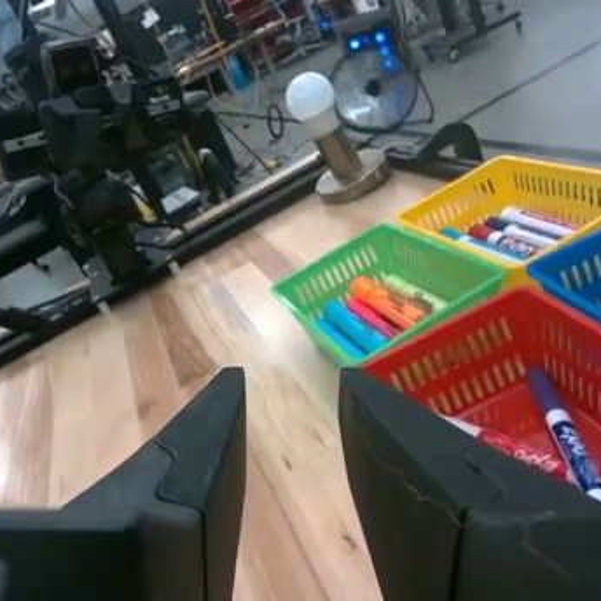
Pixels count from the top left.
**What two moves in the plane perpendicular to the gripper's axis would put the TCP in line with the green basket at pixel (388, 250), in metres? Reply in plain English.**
The alignment correction needed for the green basket at pixel (388, 250) in the end effector's frame is 0.113m right and 0.078m down.

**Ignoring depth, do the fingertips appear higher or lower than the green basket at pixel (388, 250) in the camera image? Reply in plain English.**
The fingertips are lower in the camera image.

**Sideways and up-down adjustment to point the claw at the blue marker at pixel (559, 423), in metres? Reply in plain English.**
Depth aside, aligning with the blue marker at pixel (559, 423) needs a move of 0.148m right and 0.104m down.

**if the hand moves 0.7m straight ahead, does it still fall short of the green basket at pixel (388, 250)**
no

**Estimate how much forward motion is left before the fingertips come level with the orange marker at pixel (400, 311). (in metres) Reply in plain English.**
Ignoring sideways offset, the orange marker at pixel (400, 311) is ahead of the fingertips along the gripper's pointing direction by 0.268m.

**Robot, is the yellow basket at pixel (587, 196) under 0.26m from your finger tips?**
no

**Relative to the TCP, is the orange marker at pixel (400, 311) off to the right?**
yes

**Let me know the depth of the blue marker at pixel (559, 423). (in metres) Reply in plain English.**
The distance between the lens and the blue marker at pixel (559, 423) is 0.279m.

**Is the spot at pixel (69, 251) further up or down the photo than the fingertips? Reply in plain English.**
The spot at pixel (69, 251) is further up in the photo.

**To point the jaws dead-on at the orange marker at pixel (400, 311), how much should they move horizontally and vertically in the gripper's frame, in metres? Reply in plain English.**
The sideways and vertical offset from the gripper's axis to the orange marker at pixel (400, 311) is 0.102m right and 0.097m down.

